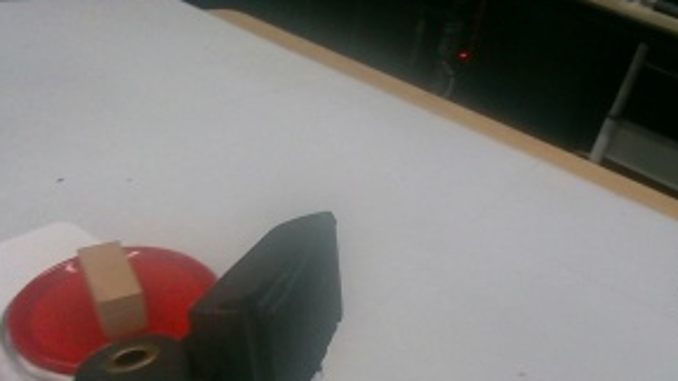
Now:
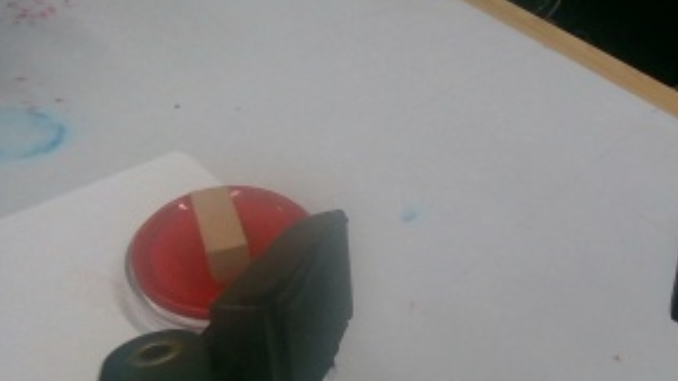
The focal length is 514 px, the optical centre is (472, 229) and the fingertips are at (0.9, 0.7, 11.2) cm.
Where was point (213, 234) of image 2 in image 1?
[104, 285]
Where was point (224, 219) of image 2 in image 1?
[118, 270]
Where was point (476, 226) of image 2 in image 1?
[380, 270]
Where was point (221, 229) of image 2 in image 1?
[114, 279]
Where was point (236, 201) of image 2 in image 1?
[129, 259]
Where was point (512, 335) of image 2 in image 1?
[422, 363]
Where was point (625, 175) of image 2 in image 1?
[518, 218]
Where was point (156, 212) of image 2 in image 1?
[37, 277]
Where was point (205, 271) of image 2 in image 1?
[95, 325]
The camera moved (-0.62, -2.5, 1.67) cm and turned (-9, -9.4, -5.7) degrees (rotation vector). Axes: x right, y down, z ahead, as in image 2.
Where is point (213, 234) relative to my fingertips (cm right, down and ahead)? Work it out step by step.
In image 1: (104, 285)
Lens distortion: small
Without the rotation = (104, 285) rotated by (9, 9.4, 5.7) degrees = (219, 173)
Parallax in y = 173 - 234 = -61 px
Pixels from centre = 173 - 229 = -56 px
Depth = (focal length * move down - pixels from centre * move ahead) / parallax = (514 * (-2.5) - (-56) * 1.67) / (-61) = (-1285 - (-93.52)) / (-61) = -1191.48 / (-61) = 19.5 cm
Right of the camera = (x - centre x) * depth / focal length = (213 - 472) * 19.5 / 514 = -9.8 cm
Down from the camera = (y - centre y) * depth / focal length = (234 - 229) * 19.5 / 514 = 0.2 cm
From the fingertips = (right, down, depth) - fingertips = (-9.8, 0.2, 19.5) - (0.9, 0.7, 11.2) = (-10.7, -0.5, 8.3) cm
If I closed now, would that point be between the fingertips? no
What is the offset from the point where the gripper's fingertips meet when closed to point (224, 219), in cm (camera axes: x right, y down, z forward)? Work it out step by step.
In image 1: (118, 270)
Lens distortion: small
Without the rotation = (118, 270) rotated by (9, 9.4, 5.7) degrees = (231, 161)
Parallax in y = 161 - 219 = -58 px
Pixels from centre = 161 - 229 = -68 px
Depth = (focal length * move down - pixels from centre * move ahead) / parallax = (514 * (-2.5) - (-68) * 1.67) / (-58) = (-1285 - (-113.56)) / (-58) = -1171.44 / (-58) = 20.2 cm
Right of the camera = (x - centre x) * depth / focal length = (224 - 472) * 20.2 / 514 = -9.7 cm
Down from the camera = (y - centre y) * depth / focal length = (219 - 229) * 20.2 / 514 = -0.4 cm
From the fingertips = (right, down, depth) - fingertips = (-9.7, -0.4, 20.2) - (0.9, 0.7, 11.2) = (-10.6, -1.1, 9.0) cm
If I closed now, would that point be between the fingertips? no
